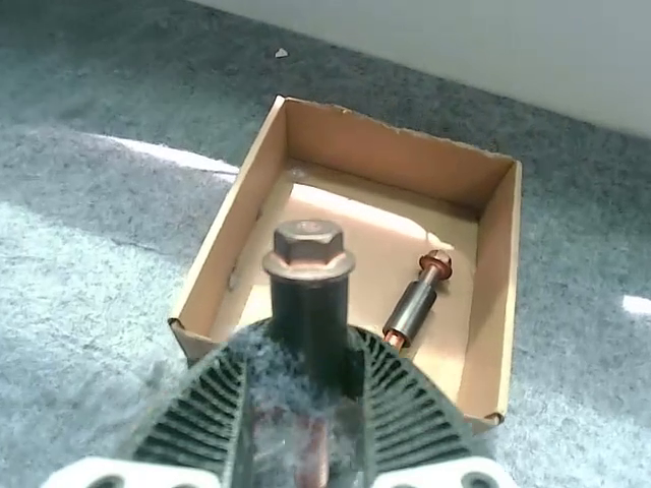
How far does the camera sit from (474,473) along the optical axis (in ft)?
0.242

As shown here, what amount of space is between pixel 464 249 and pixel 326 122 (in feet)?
0.393

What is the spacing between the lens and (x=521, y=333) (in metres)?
0.270

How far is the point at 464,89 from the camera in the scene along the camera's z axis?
15.10 inches

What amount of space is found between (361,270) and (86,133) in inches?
8.26

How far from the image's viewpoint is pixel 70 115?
32.2cm

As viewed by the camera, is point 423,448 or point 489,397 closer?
point 423,448

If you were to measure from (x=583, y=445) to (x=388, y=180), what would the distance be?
0.191 metres

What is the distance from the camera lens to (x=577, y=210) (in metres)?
0.325

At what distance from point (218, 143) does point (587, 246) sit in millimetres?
262

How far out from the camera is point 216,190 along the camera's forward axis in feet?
0.988

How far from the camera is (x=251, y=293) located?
10.36 inches

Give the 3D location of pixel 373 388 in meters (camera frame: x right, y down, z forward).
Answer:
(0.008, 0.030, 0.097)

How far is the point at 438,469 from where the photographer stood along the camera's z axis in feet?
0.244

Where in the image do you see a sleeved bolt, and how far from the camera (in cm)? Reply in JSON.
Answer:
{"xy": [308, 290], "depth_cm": 9.5}

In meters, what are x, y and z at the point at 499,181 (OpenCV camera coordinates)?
(0.102, -0.039, 0.288)

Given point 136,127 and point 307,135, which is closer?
point 307,135

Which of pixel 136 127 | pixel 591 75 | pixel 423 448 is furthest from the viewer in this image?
pixel 591 75
